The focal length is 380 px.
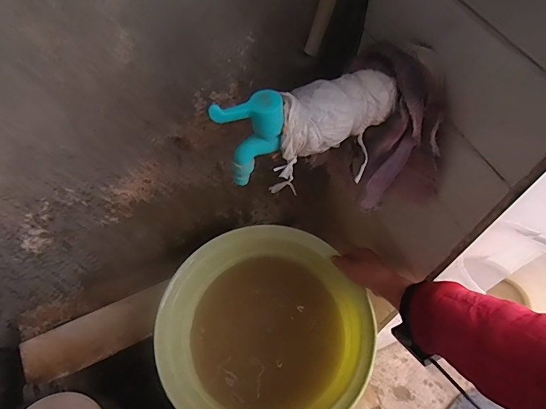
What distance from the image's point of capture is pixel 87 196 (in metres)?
0.541

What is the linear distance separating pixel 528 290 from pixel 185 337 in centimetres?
109.4

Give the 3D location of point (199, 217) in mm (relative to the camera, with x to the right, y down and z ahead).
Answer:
(-136, 24, 698)

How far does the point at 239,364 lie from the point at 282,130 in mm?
478

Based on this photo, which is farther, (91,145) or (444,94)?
(91,145)

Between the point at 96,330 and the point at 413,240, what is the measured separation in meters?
0.593

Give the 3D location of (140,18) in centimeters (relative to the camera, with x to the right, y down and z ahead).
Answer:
(-12.9, -18.0, 37.6)

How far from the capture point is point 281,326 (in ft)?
2.293

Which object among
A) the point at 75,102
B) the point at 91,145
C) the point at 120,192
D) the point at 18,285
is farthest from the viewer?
the point at 18,285

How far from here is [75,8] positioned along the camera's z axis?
13.60 inches

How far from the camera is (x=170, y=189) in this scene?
0.601 meters

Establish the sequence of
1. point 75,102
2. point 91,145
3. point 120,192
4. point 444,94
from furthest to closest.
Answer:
1. point 120,192
2. point 91,145
3. point 75,102
4. point 444,94

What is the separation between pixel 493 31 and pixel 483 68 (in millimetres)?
31

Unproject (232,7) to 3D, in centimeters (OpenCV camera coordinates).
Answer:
(-4.2, -20.3, 40.2)

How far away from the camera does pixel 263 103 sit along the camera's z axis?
332 mm

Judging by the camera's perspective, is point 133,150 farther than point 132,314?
No

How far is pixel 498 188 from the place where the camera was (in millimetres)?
368

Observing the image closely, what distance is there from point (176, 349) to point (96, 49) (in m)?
0.446

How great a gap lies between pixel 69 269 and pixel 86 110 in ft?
1.209

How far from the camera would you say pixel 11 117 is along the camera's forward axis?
40.3 centimetres

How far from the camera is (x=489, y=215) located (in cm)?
37.9

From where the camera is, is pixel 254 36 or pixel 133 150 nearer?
pixel 254 36

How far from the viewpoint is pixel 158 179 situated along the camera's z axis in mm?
573
